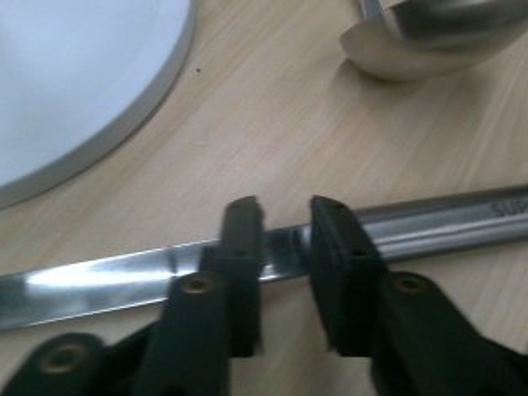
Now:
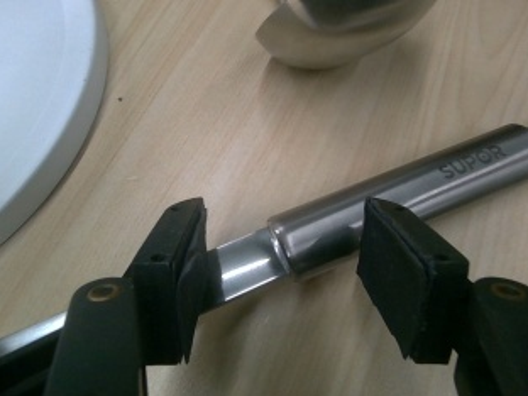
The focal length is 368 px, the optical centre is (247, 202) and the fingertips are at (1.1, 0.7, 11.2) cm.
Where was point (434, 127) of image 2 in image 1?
[485, 157]
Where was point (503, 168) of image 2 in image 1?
out of view
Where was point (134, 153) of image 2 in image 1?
[203, 121]
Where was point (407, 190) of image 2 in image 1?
[452, 216]
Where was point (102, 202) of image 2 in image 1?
[167, 159]
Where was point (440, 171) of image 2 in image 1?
[491, 208]
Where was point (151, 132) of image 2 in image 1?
[221, 106]
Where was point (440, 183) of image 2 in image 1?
[486, 217]
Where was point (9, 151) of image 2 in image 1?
[94, 96]
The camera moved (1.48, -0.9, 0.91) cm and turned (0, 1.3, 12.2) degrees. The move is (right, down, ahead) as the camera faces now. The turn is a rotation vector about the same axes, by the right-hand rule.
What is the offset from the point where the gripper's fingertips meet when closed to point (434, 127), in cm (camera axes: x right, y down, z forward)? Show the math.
In image 1: (485, 157)
Lens distortion: small
Corrected for the turn = (485, 157) rotated by (0, -1.3, -12.2) degrees = (459, 110)
Shift in x = 459 - 434 = 25 px
Pixels from centre = 459 - 247 = 212 px
Depth = (focal length * move right - pixels from centre * move ahead) / shift = (368 * 1.48 - 212 * 0.91) / 25 = (544.64 - 192.92) / 25 = 351.72 / 25 = 14.1 cm
Right of the camera = (x - centre x) * depth / focal length = (434 - 247) * 14.1 / 368 = 7.2 cm
Down from the camera = (y - centre y) * depth / focal length = (127 - 202) * 14.1 / 368 = -2.9 cm
From the fingertips = (right, down, depth) - fingertips = (7.2, -2.9, 14.1) - (1.1, 0.7, 11.2) = (6.1, -3.6, 2.9) cm
Would the fingertips close on that exact spot? no
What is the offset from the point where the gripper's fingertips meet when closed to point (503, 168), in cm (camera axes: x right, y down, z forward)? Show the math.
In image 1: out of view, so can't triangulate
Depth by eye ≈ 12.3 cm
Right of the camera = (x - centre x) * depth / focal length = (503 - 247) * 12.3 / 368 = 8.6 cm
Down from the camera = (y - centre y) * depth / focal length = (168 - 202) * 12.3 / 368 = -1.1 cm
From the fingertips = (right, down, depth) - fingertips = (8.6, -1.1, 12.3) - (1.1, 0.7, 11.2) = (7.5, -1.8, 1.1) cm
Would the fingertips close on that exact spot? no
